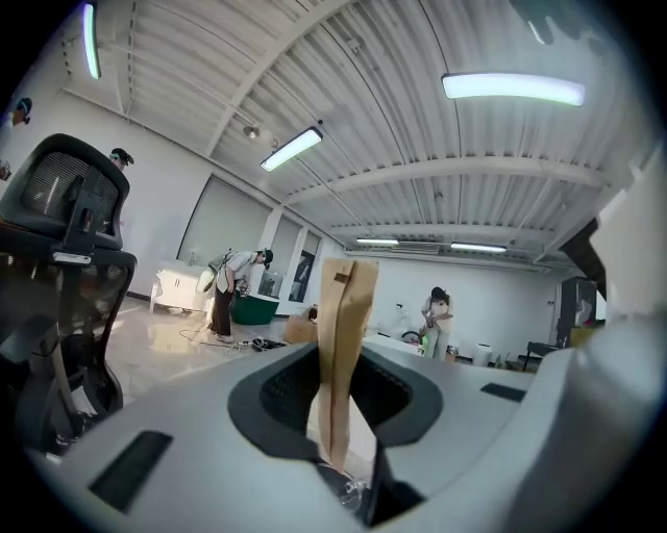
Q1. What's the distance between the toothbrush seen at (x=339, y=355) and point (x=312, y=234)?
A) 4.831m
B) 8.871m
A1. A) 4.831m

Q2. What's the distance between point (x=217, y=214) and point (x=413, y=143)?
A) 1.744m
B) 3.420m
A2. B) 3.420m

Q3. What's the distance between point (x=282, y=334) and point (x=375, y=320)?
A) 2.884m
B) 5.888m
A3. A) 2.884m

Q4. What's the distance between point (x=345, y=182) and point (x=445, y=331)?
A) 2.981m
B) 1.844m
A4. A) 2.981m

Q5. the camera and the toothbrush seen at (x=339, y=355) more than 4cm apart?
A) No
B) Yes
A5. B) Yes

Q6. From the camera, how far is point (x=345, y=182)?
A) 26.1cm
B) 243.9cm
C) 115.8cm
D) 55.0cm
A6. B) 243.9cm

